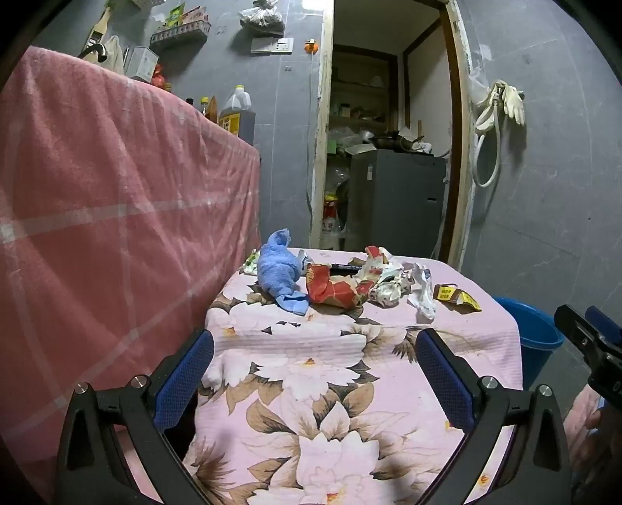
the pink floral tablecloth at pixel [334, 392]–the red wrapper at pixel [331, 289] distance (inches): 5
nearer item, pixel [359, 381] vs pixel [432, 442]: pixel [432, 442]
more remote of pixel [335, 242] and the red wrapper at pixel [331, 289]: pixel [335, 242]
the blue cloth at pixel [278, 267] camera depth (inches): 12
